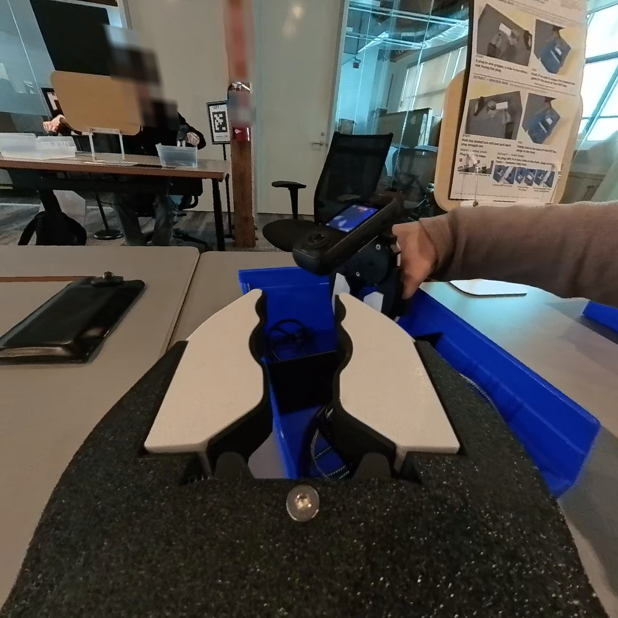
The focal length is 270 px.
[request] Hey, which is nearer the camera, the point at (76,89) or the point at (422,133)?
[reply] The point at (76,89).
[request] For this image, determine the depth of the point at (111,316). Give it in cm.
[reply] Approximately 37 cm.
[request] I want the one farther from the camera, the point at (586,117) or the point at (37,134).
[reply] The point at (586,117) is further.
